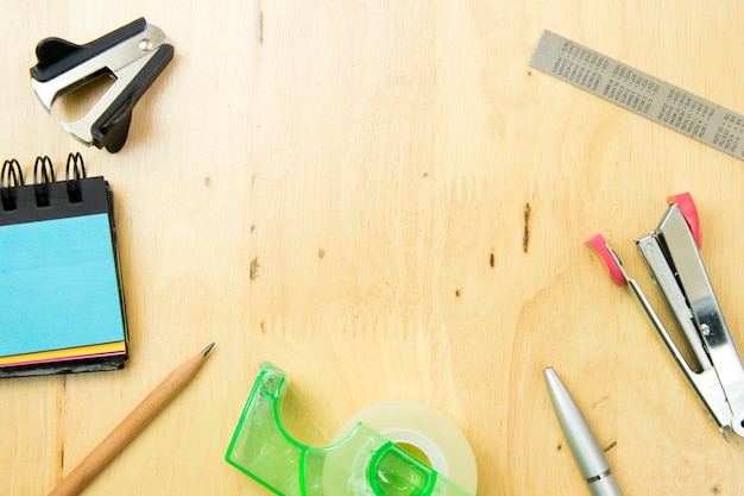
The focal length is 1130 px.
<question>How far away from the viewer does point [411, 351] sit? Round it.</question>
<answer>44 cm</answer>
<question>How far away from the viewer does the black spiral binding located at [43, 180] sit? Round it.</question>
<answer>44 cm</answer>
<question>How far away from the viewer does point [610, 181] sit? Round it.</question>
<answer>44 cm</answer>
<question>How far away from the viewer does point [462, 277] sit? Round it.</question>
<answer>44 cm</answer>
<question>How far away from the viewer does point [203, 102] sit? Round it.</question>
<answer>45 cm</answer>
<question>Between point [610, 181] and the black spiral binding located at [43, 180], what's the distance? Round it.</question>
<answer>22 cm</answer>
